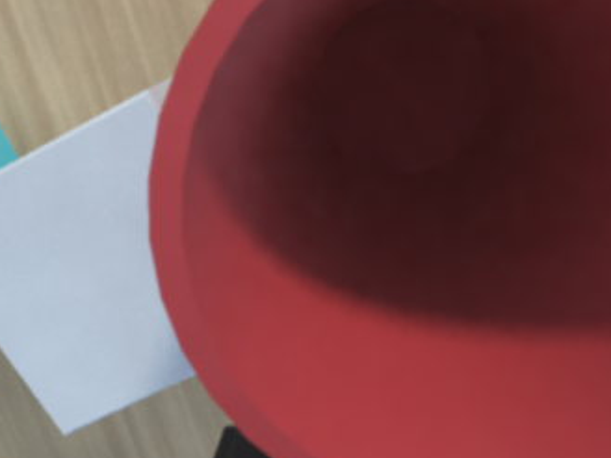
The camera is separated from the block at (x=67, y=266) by 12.3 cm.
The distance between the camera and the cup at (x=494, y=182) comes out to 13.5 cm.
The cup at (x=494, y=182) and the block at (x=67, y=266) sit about 8.2 cm from each other.
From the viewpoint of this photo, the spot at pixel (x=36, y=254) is 12.2 cm away.
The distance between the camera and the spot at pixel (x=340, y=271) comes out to 10.7 cm.
